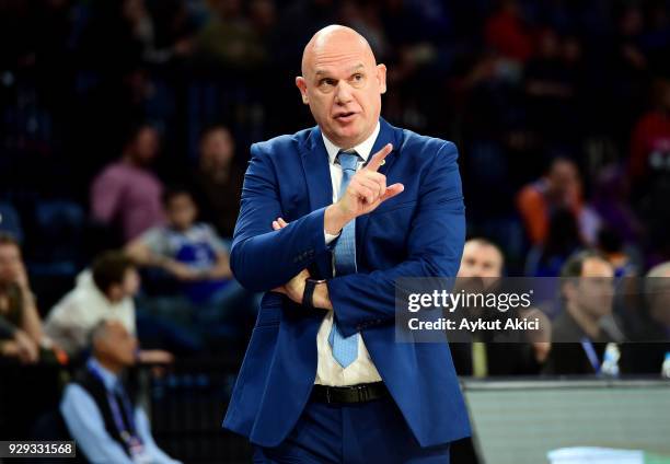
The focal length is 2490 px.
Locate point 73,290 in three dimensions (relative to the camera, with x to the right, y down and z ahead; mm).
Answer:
(-1686, 378, 16094)

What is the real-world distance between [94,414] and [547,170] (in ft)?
32.3

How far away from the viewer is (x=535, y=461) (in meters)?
8.45

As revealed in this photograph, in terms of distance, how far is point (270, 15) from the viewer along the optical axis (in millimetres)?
22922

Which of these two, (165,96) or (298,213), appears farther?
(165,96)

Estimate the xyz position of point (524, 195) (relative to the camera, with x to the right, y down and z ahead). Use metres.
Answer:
(1.65, -0.32, 21.61)

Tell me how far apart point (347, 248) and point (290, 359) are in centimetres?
39

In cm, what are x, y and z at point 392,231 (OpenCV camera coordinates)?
(16, 0, 690)

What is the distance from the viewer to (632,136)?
950 inches

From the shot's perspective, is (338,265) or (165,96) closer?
(338,265)

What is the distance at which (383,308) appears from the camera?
22.0 feet

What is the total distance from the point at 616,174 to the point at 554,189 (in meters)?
2.07

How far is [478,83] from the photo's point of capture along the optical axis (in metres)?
23.5

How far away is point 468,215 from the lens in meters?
22.4

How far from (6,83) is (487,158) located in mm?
6063

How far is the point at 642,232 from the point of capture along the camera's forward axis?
73.0 ft

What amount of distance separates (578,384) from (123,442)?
483 centimetres

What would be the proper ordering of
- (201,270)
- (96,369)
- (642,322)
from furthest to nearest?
1. (201,270)
2. (96,369)
3. (642,322)

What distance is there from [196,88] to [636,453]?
42.6 ft

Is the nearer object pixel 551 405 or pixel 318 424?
pixel 318 424

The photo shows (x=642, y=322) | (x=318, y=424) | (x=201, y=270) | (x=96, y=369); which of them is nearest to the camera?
(x=318, y=424)

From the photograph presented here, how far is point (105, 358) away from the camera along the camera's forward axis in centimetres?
1426

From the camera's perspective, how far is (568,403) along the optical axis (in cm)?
889
